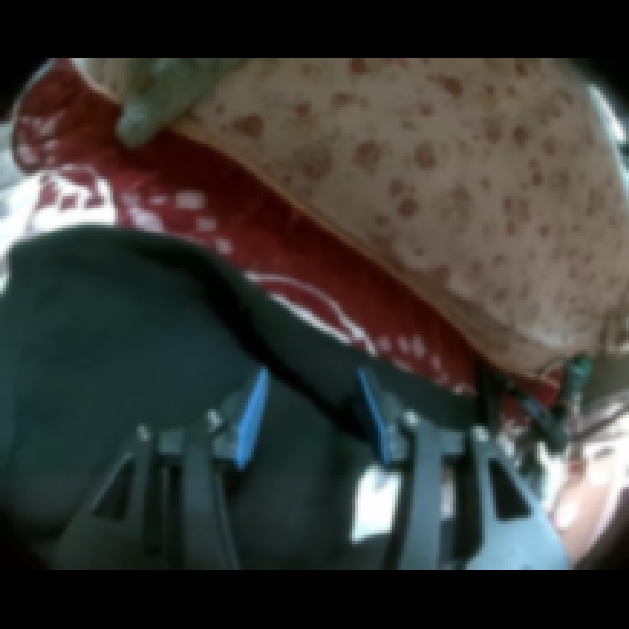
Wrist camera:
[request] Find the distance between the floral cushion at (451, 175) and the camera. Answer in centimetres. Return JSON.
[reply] {"value_cm": 19}
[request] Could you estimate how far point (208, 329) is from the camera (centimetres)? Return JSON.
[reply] {"value_cm": 13}
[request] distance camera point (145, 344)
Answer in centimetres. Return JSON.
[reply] {"value_cm": 11}
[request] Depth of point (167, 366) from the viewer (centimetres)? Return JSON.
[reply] {"value_cm": 11}
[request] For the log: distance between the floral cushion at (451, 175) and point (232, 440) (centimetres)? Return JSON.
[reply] {"value_cm": 28}
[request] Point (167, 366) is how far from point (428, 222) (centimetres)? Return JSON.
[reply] {"value_cm": 26}
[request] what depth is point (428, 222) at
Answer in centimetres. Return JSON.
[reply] {"value_cm": 22}
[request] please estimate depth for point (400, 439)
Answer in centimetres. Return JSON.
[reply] {"value_cm": 7}
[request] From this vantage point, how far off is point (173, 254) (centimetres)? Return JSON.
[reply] {"value_cm": 12}
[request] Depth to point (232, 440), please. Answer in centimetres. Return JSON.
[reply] {"value_cm": 7}
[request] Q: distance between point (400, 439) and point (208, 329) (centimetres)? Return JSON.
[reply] {"value_cm": 11}
